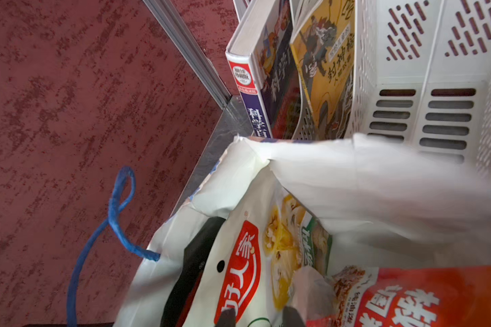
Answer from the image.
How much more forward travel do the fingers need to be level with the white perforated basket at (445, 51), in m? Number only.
0.332

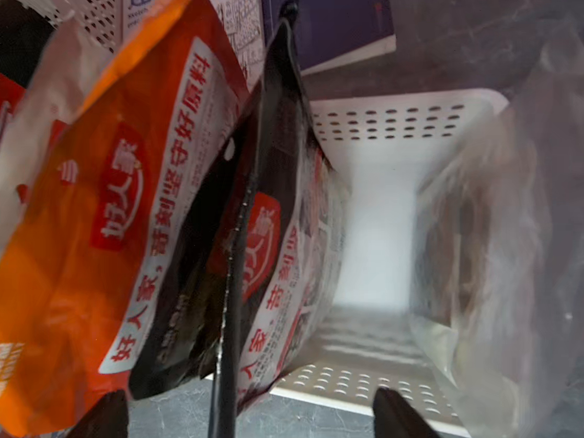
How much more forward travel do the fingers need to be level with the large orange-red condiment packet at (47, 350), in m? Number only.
0.033

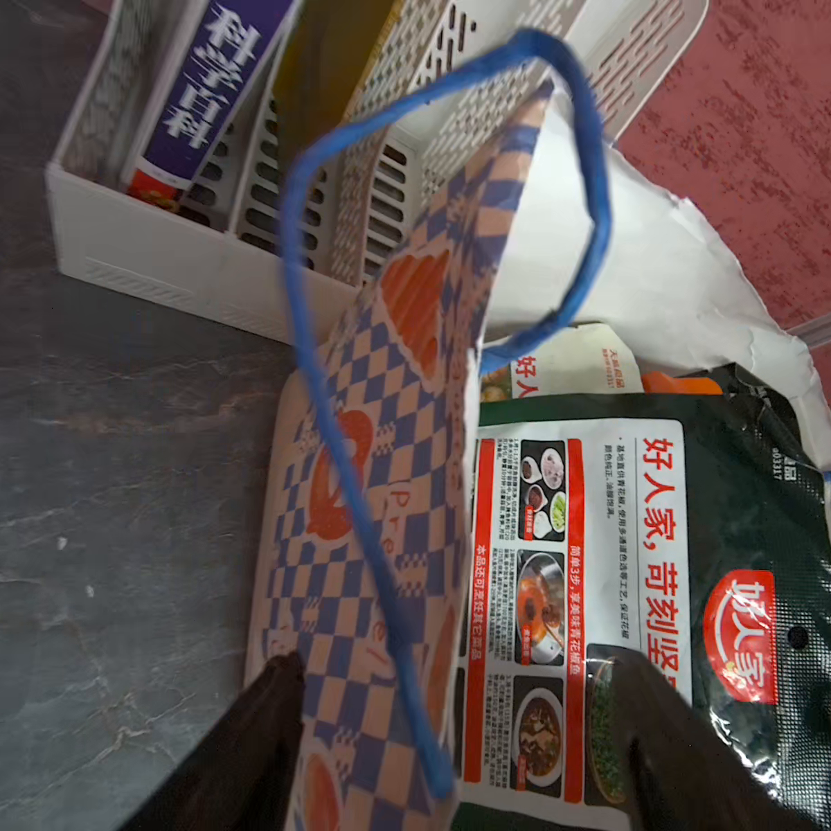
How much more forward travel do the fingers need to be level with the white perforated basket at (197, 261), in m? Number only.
0.225

